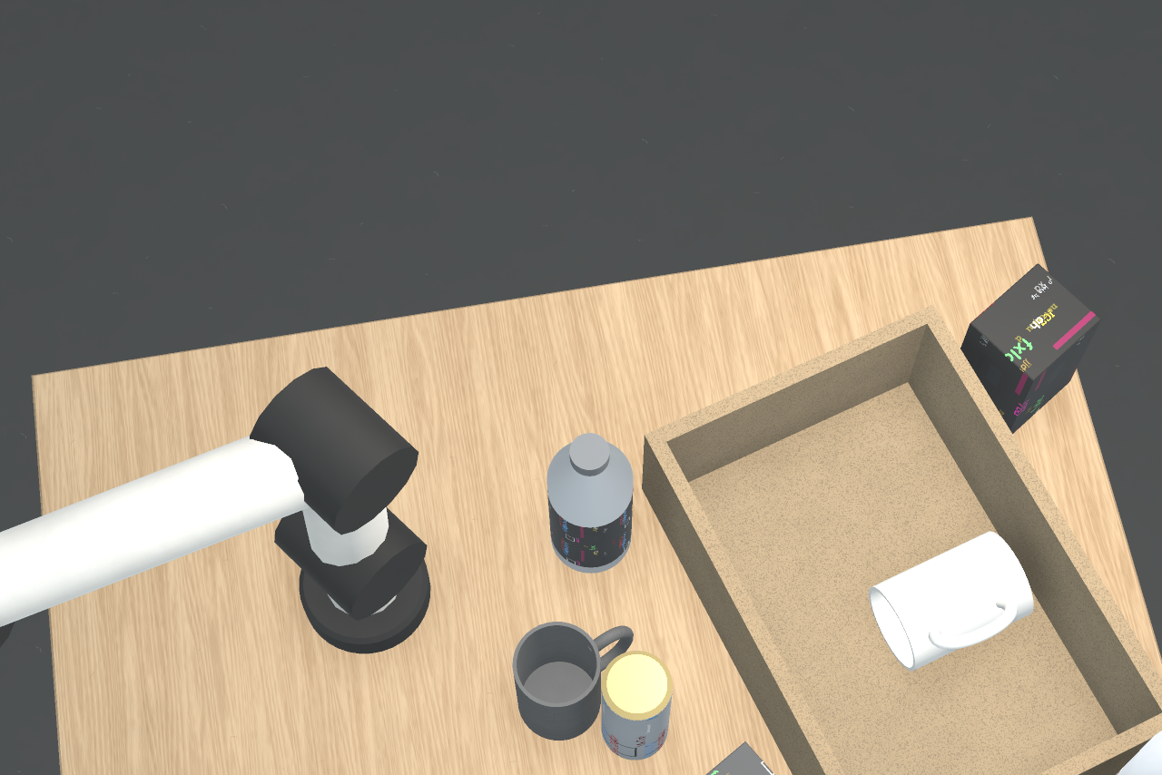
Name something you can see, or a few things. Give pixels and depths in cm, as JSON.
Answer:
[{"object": "box", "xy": [1029, 344], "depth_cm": 166.2}]

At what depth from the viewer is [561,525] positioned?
1642 millimetres

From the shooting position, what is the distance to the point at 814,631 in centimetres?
169.7

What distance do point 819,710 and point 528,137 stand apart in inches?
44.80

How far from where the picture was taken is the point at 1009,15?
8.809 ft

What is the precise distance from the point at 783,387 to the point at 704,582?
167 mm

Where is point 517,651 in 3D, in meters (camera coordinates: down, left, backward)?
(0.201, 0.048, -1.588)

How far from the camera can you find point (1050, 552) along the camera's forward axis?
1.63 meters

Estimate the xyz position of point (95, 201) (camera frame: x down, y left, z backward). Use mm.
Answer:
(-231, 602, -2590)

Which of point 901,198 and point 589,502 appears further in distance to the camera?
point 901,198

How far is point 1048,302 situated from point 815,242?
2.926ft

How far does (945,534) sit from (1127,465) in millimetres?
784

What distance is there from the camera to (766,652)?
1.57 metres

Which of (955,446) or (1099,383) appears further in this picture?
(1099,383)

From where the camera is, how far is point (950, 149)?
2.61 meters

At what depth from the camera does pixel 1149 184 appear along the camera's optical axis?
2.58 m

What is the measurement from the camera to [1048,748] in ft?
5.43
